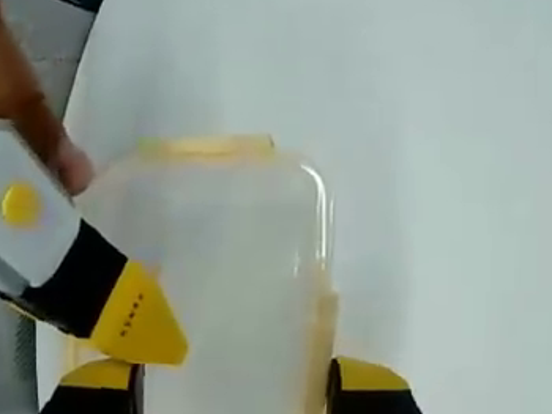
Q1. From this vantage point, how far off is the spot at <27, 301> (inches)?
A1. 2.2 inches

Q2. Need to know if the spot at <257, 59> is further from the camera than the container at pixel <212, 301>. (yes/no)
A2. Yes

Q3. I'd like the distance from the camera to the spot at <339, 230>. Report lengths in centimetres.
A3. 19.4 centimetres

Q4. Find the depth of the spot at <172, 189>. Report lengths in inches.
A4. 8.5 inches

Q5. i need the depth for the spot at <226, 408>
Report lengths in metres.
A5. 0.175 metres

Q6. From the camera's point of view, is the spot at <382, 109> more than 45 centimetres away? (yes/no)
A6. No

